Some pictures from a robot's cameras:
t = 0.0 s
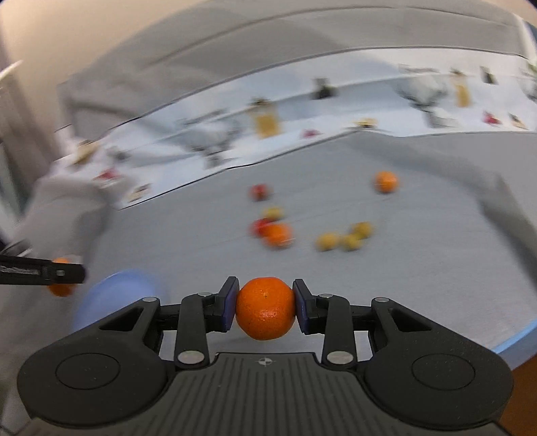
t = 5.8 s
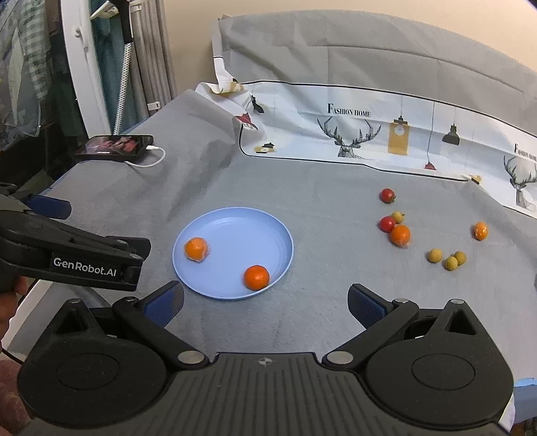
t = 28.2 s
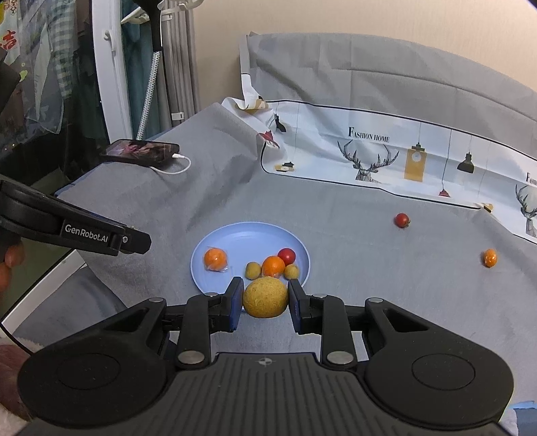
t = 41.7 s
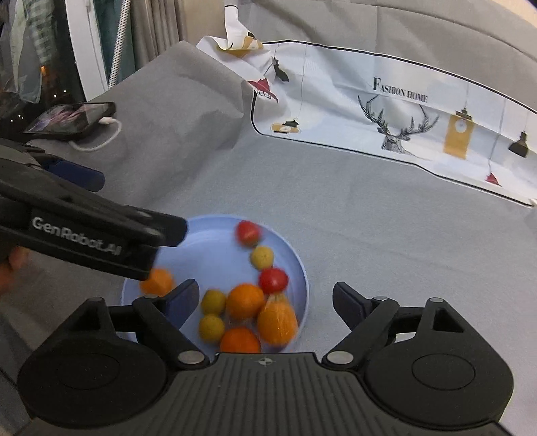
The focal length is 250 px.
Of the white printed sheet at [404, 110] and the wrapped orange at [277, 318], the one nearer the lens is the wrapped orange.
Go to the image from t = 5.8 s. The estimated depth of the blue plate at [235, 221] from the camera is forty-six centimetres.
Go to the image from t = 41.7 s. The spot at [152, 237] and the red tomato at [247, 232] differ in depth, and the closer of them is the spot at [152, 237].
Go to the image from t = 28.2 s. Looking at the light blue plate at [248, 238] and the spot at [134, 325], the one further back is the light blue plate at [248, 238].
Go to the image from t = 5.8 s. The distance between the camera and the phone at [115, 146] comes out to thirty-nine centimetres.
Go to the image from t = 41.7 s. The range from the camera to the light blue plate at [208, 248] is twenty-nine centimetres.
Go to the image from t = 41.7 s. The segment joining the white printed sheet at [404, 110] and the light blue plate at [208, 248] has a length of forty-eight centimetres.
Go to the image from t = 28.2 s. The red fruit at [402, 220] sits fifty centimetres from the camera.
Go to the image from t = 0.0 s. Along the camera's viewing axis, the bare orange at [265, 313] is eleven centimetres out.
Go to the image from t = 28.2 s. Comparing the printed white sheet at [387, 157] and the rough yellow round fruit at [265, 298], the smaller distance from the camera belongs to the rough yellow round fruit.
